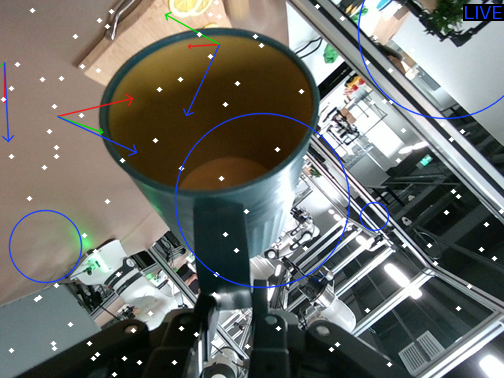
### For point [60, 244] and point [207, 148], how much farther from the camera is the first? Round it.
0.71 metres

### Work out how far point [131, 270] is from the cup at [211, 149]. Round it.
1.14 metres

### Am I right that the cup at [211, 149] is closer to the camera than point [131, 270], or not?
Yes

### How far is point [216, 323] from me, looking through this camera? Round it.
0.15 metres

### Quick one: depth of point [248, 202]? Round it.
0.10 metres

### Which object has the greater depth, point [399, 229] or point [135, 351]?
Point [399, 229]

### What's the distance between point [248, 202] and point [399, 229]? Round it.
1.76 metres

